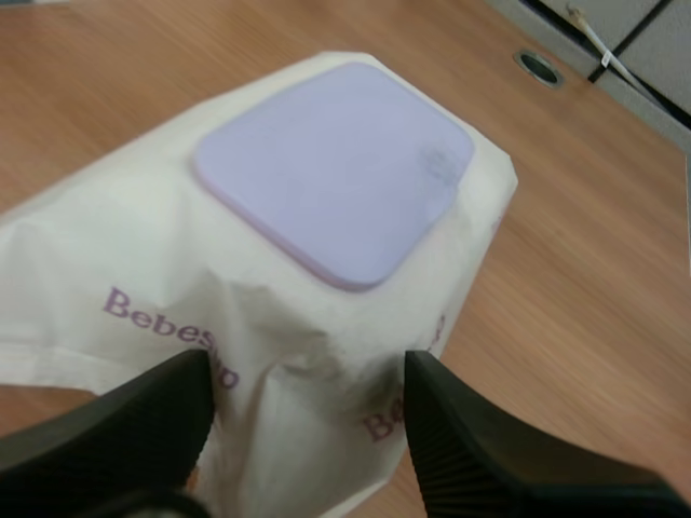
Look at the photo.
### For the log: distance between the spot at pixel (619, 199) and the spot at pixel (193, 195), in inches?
My estimate is 16.4 inches.

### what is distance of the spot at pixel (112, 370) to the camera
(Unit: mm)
Close to 115 millimeters.

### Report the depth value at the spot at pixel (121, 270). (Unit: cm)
The spot at pixel (121, 270) sits about 10.7 centimeters away.

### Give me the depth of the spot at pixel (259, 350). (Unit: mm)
Depth: 107 millimeters.

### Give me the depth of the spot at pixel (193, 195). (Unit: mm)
I'd estimate 111 millimeters.

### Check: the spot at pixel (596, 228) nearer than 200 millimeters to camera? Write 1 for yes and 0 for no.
0

